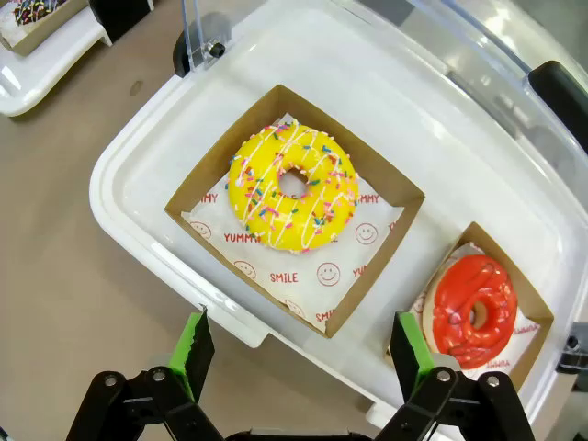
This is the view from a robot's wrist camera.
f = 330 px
> Given the red glazed donut at (470,303), is the yellow donut at (303,224) down or up from it in the picture?
Up.
> In the robot's view, is the yellow donut at (303,224) wider than 0.2 m?
No.
> Is it left or right that the red glazed donut at (470,303) needs to move in order to be horizontally centred in the image?
Left.
> In comparison with the yellow donut at (303,224), is the red glazed donut at (470,303) positioned left or right in the photo?
Right.
